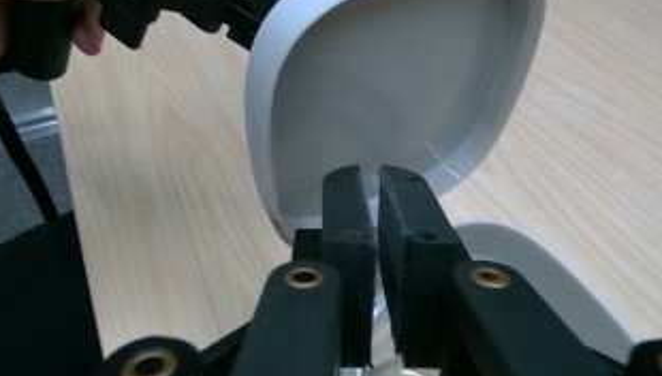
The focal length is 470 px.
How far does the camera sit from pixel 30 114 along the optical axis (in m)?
1.100

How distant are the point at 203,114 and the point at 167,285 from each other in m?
0.129

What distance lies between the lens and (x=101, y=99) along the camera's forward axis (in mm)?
323

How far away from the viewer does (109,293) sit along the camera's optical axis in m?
0.233

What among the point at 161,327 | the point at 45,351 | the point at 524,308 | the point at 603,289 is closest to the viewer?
the point at 524,308

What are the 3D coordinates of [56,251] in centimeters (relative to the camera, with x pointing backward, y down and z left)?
(-29.9, 4.1, 17.7)

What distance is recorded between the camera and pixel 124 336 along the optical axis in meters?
0.219

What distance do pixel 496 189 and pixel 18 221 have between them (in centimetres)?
98.0

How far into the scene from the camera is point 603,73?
0.373 m

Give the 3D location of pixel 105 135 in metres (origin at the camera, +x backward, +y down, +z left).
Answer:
(-0.302, -0.034, 0.147)

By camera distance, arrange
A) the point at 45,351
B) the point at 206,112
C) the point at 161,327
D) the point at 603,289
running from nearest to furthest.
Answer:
1. the point at 161,327
2. the point at 603,289
3. the point at 45,351
4. the point at 206,112

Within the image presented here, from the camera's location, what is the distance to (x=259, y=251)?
0.252 metres

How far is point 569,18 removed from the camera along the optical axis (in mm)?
426

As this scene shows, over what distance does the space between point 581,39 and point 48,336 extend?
463 mm

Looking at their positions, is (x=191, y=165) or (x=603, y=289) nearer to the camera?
(x=603, y=289)

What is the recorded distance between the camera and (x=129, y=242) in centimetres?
25.2

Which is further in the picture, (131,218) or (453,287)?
(131,218)

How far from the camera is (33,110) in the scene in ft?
3.643

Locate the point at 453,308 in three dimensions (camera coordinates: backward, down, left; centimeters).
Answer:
(-6.6, 1.7, -1.7)

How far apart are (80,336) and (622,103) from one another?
0.405 m

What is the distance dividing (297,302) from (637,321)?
9.43 inches

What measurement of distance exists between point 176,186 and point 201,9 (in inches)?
5.94

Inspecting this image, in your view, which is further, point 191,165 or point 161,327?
point 191,165
